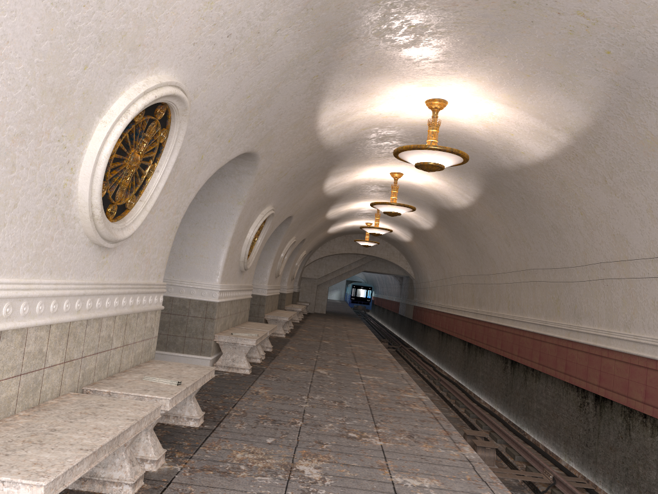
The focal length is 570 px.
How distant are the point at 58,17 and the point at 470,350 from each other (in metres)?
15.1

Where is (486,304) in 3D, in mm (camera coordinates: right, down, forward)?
(4024, 1473, 14595)

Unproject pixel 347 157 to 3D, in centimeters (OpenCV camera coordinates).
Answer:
(35, -163, 1043)

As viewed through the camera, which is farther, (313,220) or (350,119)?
(313,220)

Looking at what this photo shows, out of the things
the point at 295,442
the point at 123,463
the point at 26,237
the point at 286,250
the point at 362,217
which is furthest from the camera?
the point at 362,217

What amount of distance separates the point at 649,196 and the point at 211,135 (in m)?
4.91

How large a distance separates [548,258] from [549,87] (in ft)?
14.7

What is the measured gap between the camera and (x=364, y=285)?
176 feet

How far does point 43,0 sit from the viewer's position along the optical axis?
2390mm

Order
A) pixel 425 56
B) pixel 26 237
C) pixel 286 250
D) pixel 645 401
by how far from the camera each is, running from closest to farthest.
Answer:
pixel 26 237 → pixel 425 56 → pixel 645 401 → pixel 286 250

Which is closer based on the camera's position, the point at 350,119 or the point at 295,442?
the point at 295,442

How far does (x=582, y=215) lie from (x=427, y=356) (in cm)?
1533

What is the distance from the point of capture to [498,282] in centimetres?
1337

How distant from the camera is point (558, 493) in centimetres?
743

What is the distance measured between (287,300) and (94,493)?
17731 mm

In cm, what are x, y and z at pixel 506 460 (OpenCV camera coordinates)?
(289, 348, 928)

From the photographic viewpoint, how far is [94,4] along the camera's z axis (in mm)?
2683

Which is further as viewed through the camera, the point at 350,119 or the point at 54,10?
the point at 350,119

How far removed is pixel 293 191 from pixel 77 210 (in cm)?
721

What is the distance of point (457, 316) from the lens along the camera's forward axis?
58.6 ft

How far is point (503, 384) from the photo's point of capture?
42.1ft

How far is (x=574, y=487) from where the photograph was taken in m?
7.28

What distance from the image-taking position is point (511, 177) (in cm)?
948
